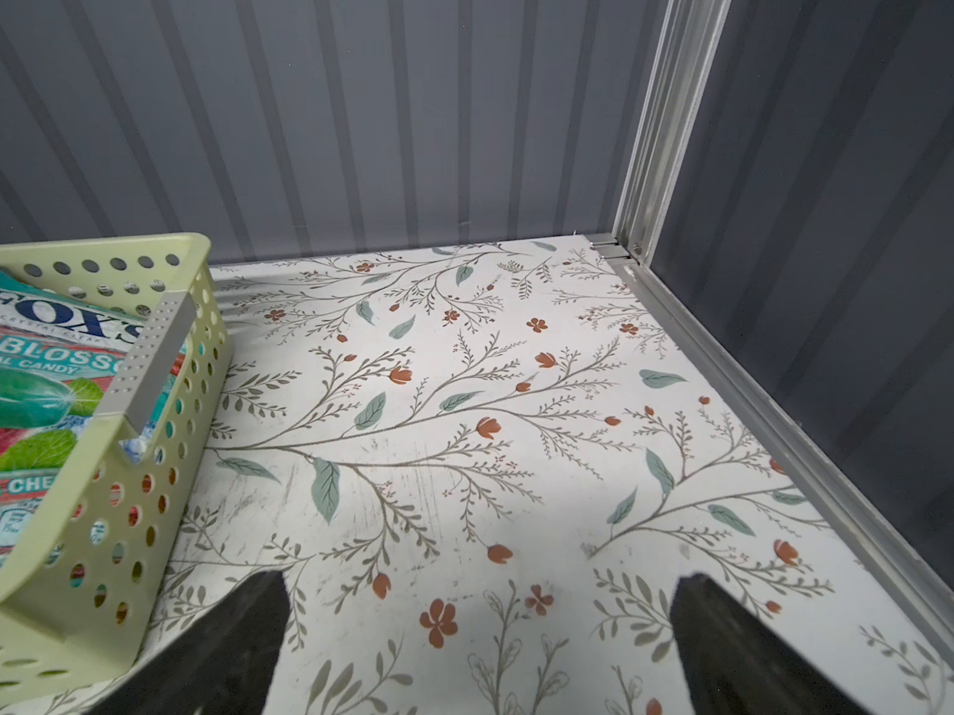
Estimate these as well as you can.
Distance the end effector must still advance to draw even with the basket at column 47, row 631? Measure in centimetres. Roughly 1.7 centimetres ahead of the tips.
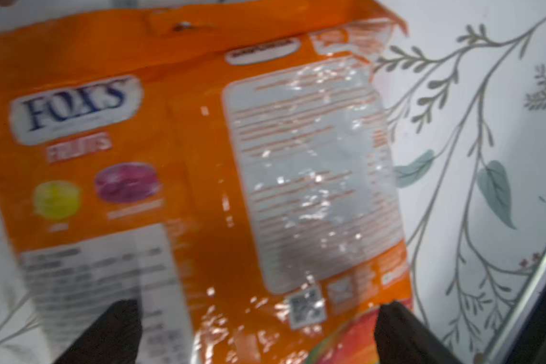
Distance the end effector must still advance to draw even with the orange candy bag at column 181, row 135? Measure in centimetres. Roughly 2.0 centimetres ahead of the tips.
